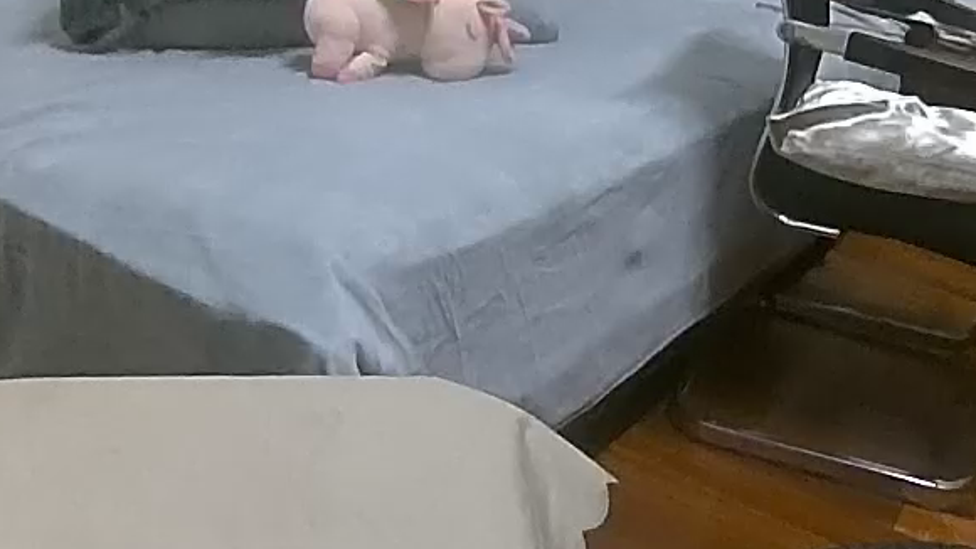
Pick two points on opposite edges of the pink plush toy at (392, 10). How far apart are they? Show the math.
Real size ≈ 28.3 cm
Opposite edges: (305, 10), (507, 10)
Size in pixels = 507 − 305 = 202 px
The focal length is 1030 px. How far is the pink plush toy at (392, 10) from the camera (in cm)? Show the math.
Distance = focal length × real size / size in pixels = 1030 × 28.3 / 202 = 144.3 cm
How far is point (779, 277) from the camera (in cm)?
189.8
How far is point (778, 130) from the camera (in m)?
1.294
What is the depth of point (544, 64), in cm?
152.2
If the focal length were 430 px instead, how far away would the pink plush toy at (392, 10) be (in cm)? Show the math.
Distance = focal length × real size / size in pixels = 430 × 28.3 / 202 = 60.2 cm
